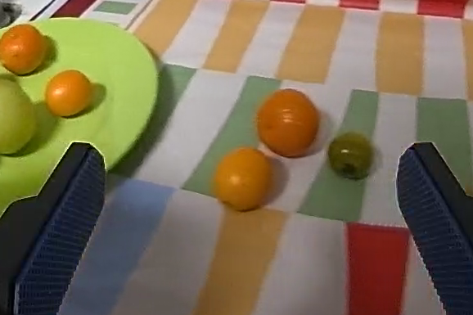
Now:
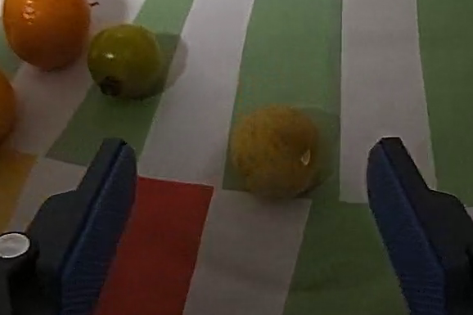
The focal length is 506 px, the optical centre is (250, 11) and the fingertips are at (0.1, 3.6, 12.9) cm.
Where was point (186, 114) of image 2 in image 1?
[386, 190]
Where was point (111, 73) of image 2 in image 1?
[349, 162]
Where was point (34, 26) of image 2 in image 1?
[291, 128]
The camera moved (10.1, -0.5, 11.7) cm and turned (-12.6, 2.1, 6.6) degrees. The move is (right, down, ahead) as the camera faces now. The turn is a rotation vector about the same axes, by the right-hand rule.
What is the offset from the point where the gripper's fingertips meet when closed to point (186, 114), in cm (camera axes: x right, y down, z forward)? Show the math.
Match in image 1: (386, 190)
Lens distortion: too large to triangulate
Estimated depth ≈ 18.0 cm
Right of the camera = (x − centre x) × depth / focal length = (186 − 250) × 18.0 / 506 = -2.3 cm
Down from the camera = (y − centre y) × depth / focal length = (114 − 11) × 18.0 / 506 = 3.7 cm
From the fingertips = (right, down, depth) − fingertips = (-2.3, 3.7, 18.0) − (0.1, 3.6, 12.9) = (-2.4, 0.1, 5.1) cm
Between the fingers? no
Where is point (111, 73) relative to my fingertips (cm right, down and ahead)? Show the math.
Match in image 1: (349, 162)
Lens distortion: small
Without the rotation = (349, 162) rotated by (12.6, -2.1, -6.6) degrees = (336, 36)
Disparity in x = 336 − 111 = 225 px
Pixels from centre = 336 − 250 = 86 px
Depth = (focal length × move right − pixels from centre × move ahead) / disparity = (506 × 10.1 − 86 × 11.7) / 225 = (5110.6 − 1006.2) / 225 = 4104.4 / 225 = 18.2 cm
Right of the camera ≈ -5.2 cm
Down from the camera ≈ 2.3 cm
From the fingertips = (right, down, depth) − fingertips = (-5.2, 2.3, 18.2) − (0.1, 3.6, 12.9) = (-5.3, -1.3, 5.3) cm
Between the fingers? no
